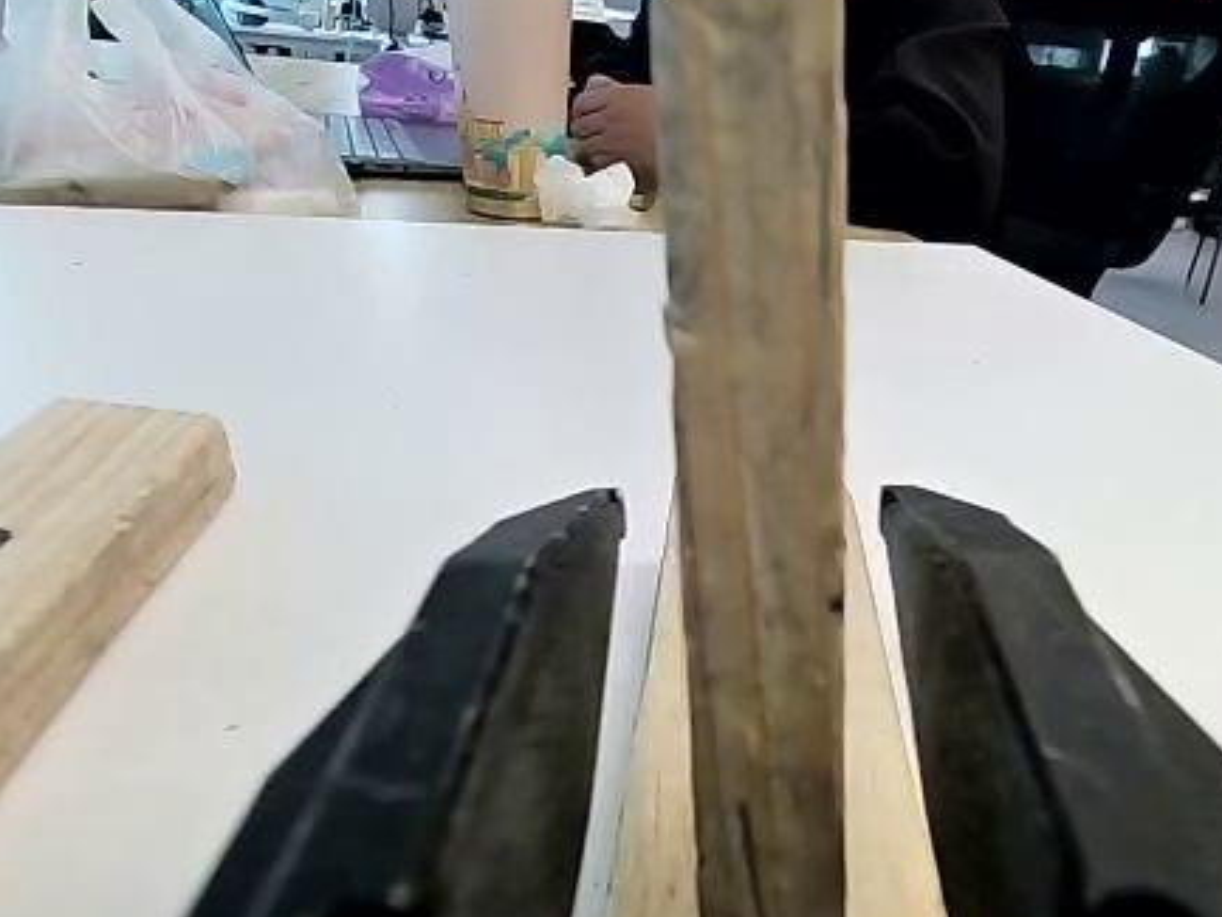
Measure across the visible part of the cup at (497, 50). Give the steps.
True size ≈ 8.0 cm
Edge pixels: (452, 52), (567, 47)
Apparent size = √((567 - 452)² + (52 - 47)²) = 115 px
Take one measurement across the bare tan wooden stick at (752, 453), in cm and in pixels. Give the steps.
True size ≈ 1.1 cm
Edge pixels: (678, 454), (839, 452)
Apparent size = √((839 - 678)² + (454 - 452)²) = 161 px
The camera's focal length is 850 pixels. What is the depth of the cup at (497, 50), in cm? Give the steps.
Depth = focal length × true size / apparent size = 850 × 8.0 / 115 = 59.1 cm
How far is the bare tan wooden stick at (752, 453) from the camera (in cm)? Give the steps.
Depth = focal length × true size / apparent size = 850 × 1.1 / 161 = 5.8 cm
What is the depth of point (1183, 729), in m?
0.060
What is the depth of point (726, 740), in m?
0.061
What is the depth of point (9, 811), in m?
0.129
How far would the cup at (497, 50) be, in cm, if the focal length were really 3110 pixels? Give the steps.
Depth = focal length × true size / apparent size = 3110 × 8.0 / 115 = 216.3 cm
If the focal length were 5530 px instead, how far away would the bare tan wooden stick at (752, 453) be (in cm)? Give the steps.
Depth = focal length × true size / apparent size = 5530 × 1.1 / 161 = 37.8 cm
